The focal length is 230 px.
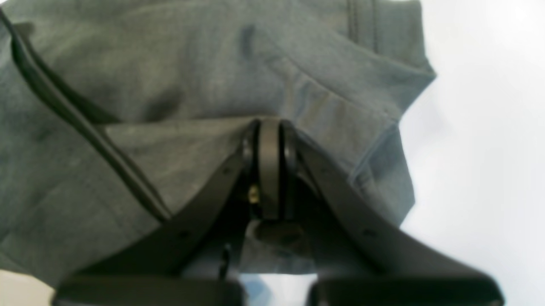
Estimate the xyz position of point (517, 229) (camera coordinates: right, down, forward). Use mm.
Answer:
(147, 46, 137)

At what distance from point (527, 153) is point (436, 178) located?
0.053 meters

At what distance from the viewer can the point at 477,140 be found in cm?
12.6

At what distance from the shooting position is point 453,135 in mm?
125

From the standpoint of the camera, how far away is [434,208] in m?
0.133

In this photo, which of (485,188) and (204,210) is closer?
(204,210)

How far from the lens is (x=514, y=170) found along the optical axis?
13.0 centimetres

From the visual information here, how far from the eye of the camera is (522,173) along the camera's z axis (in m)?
0.130

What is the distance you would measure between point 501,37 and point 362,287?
0.496ft

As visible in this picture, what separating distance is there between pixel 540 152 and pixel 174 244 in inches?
7.46

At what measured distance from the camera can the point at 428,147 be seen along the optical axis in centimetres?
12.7

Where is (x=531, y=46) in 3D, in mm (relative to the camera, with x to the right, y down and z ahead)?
(133, -55, 117)

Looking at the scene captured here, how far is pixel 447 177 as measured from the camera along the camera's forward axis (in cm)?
13.0

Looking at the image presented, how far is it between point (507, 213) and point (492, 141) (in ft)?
0.153

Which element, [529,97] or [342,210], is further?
[529,97]

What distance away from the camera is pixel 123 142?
10.1 centimetres

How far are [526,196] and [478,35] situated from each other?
0.097 meters

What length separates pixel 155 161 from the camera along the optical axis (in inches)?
4.08

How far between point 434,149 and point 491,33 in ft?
0.208

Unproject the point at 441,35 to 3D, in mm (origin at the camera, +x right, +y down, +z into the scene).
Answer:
(85, -60, 116)

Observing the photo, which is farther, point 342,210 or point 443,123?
point 443,123
